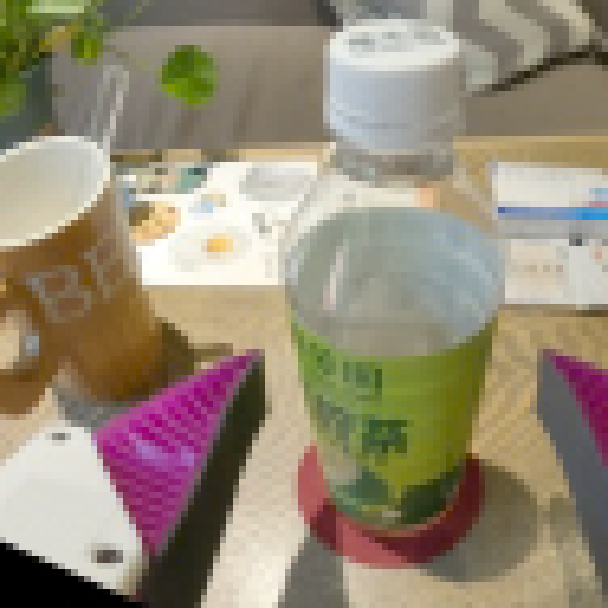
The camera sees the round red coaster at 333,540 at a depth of 255 mm.
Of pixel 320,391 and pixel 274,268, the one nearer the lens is pixel 320,391.
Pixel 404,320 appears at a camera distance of 136 mm.
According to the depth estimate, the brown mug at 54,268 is 233 mm from the camera.
